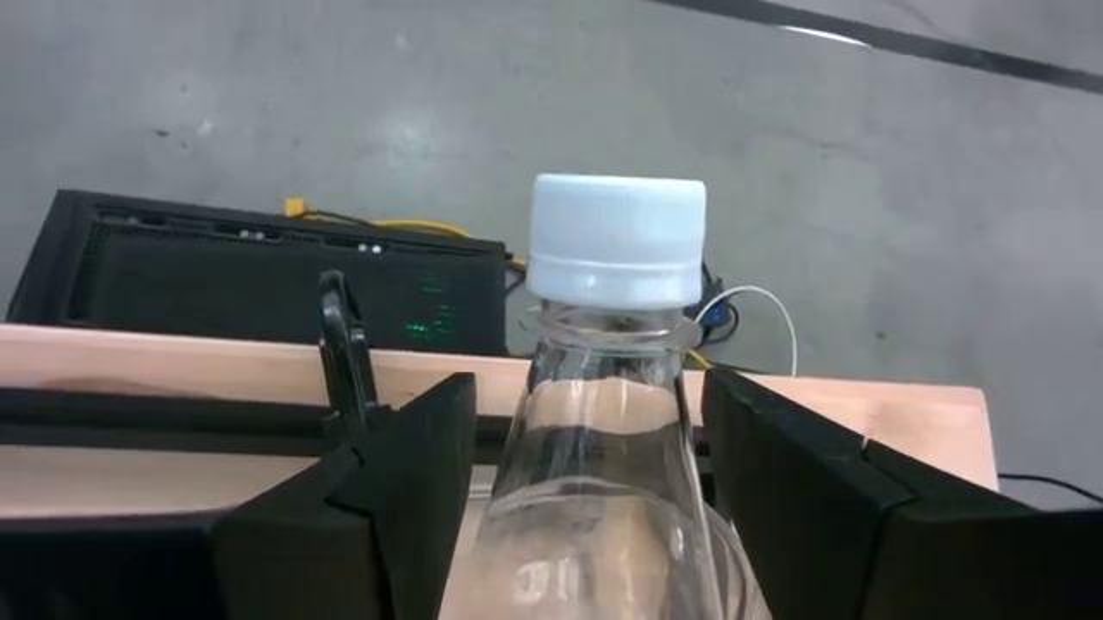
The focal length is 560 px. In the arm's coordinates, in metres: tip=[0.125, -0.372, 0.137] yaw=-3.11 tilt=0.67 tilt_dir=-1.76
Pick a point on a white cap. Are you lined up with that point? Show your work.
White cap: at (629, 255)
Going straight down, the gripper lands at: (602, 400)
Gap right in the picture ≈ 0.002 m
Gap up in the picture ≈ 0.024 m
Picture right, in the arm's axes = (cos(yaw), sin(yaw)) = (cos(-3.11), sin(-3.11)) = (-1.000, -0.032)
Picture up, in the arm's axes = (-sin(yaw), cos(yaw)) = (0.032, -1.000)
Move = gap right × picture right + gap up × picture up = 0.002 × (-1.000, -0.032) + 0.024 × (0.032, -1.000) = (-0.001, -0.024) m
Goal = tip + move = (0.125, -0.372) + (-0.001, -0.024) = (0.124, -0.396) m
Distance to move = √((-0.001)² + (-0.024)²) = 0.024 m
Lined up (within 0.02 m)? 0.024 ≥ 0.02, so no
